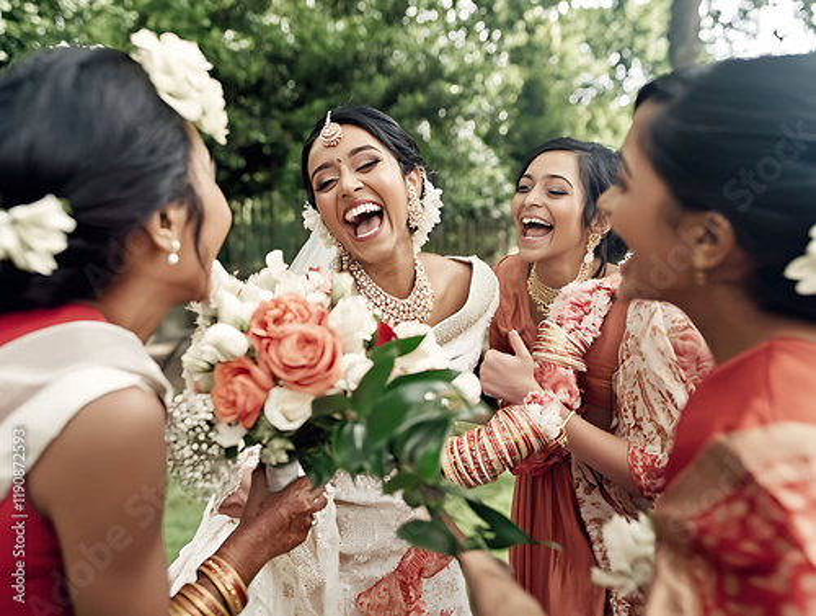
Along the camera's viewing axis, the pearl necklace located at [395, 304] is 1.75m out.
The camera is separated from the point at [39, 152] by 1.10m.
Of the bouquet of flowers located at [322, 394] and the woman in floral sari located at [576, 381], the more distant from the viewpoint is the woman in floral sari.
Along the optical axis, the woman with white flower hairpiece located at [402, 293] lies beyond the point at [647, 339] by 0.35m.
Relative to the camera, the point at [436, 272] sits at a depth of 1.84m.
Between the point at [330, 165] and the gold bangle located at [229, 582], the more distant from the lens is the point at [330, 165].
